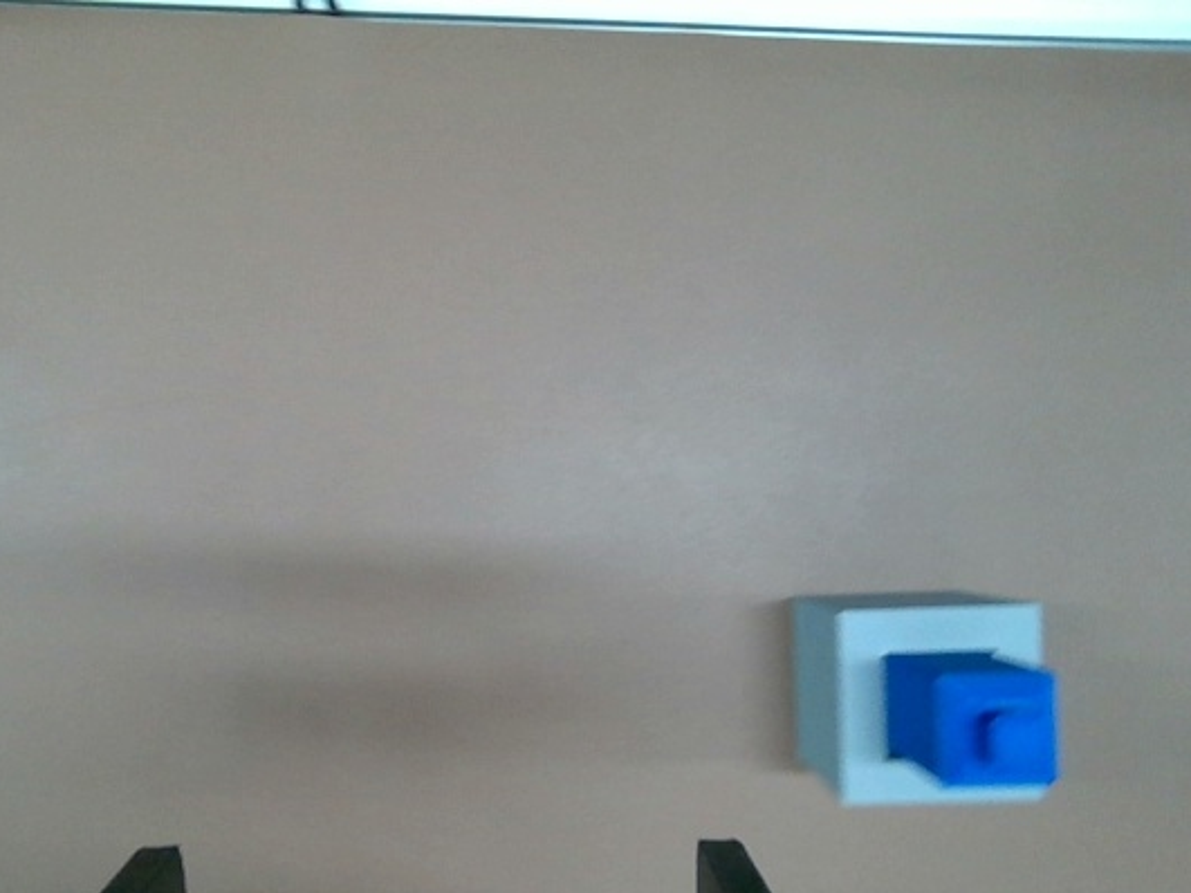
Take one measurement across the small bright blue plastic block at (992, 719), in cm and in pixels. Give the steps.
True span ≈ 6.8 cm
Endpoints: (887, 719), (1055, 719)
Apparent span = 1055 − 887 = 168 px
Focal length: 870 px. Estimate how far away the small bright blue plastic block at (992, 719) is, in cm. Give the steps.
Distance from the camera = focal length × true span ÷ apparent span = 870 × 6.8 ÷ 168 = 35.2 cm
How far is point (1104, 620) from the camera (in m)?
0.467
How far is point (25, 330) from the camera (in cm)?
49.5
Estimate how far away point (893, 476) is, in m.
0.472
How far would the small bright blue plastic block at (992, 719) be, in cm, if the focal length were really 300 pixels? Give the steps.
Distance from the camera = focal length × true span ÷ apparent span = 300 × 6.8 ÷ 168 = 12.1 cm
